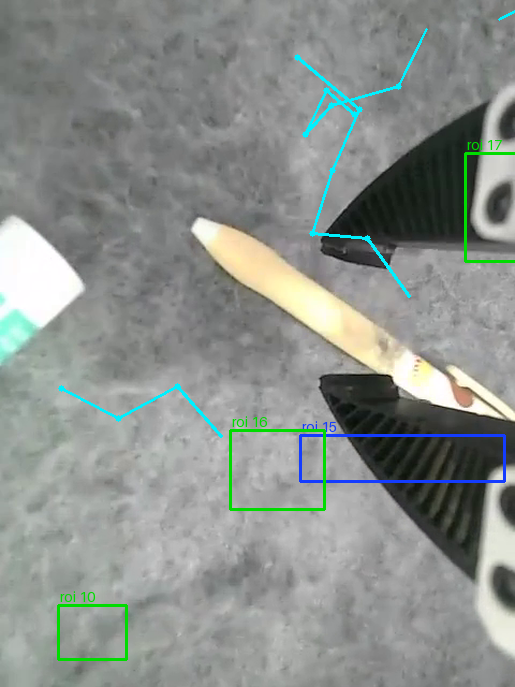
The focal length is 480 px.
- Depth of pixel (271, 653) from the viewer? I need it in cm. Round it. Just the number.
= 13
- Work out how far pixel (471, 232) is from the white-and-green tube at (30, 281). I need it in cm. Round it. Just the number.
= 8
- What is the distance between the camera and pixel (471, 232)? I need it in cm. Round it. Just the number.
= 8
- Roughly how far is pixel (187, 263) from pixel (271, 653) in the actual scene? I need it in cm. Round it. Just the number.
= 11
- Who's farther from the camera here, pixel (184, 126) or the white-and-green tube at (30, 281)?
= pixel (184, 126)
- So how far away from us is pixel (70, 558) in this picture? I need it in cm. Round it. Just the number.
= 11
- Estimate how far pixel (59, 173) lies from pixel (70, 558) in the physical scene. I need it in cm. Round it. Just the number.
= 9
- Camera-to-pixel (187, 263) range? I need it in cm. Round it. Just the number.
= 12
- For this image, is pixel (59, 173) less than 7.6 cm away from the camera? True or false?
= false
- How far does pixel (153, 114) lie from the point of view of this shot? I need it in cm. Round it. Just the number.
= 12
